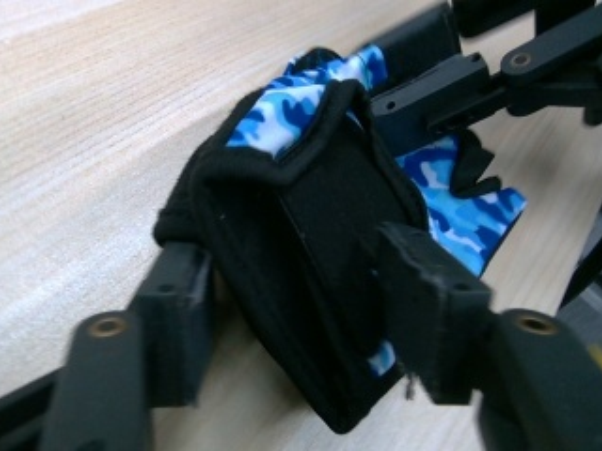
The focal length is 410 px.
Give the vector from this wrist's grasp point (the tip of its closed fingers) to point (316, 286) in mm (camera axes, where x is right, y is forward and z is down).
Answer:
(4, -29, 5)

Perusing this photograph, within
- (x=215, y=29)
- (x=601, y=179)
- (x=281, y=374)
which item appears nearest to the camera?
(x=281, y=374)

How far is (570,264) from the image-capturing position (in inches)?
6.76

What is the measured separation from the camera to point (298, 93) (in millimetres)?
90

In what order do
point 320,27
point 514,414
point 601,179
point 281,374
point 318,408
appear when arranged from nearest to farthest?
1. point 514,414
2. point 318,408
3. point 281,374
4. point 320,27
5. point 601,179

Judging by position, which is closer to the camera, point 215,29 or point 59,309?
point 59,309

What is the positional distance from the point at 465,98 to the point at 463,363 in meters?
0.07

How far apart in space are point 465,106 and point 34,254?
11.6 centimetres

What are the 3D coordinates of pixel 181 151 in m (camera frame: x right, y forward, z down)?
(-0.038, 0.125, -0.023)

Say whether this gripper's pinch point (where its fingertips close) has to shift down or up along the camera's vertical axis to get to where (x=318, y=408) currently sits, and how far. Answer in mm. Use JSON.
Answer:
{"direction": "down", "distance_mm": 31}

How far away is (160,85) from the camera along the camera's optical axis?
0.437 feet

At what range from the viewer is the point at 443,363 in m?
0.07

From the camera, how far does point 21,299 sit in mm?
90

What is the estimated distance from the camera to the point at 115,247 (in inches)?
4.11

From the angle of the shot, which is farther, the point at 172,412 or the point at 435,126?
the point at 435,126

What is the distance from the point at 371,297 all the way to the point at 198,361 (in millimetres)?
40

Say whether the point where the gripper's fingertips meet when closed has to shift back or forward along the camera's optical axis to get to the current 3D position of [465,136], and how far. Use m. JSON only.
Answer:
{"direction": "forward", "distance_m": 0.023}

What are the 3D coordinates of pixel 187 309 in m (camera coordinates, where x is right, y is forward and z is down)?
(-0.019, 0.066, 0.014)

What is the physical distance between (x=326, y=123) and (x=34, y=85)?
9.1 centimetres

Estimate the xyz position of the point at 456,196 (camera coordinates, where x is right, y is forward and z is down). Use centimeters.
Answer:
(5.0, 13.6, -0.9)

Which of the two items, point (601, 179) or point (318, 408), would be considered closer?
point (318, 408)

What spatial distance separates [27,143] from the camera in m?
0.11

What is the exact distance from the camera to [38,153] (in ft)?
0.35

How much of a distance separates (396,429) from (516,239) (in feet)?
0.30

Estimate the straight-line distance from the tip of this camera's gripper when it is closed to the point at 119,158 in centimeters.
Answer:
5.9

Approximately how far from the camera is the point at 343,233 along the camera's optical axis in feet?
0.30

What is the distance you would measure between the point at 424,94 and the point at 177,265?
0.252 ft
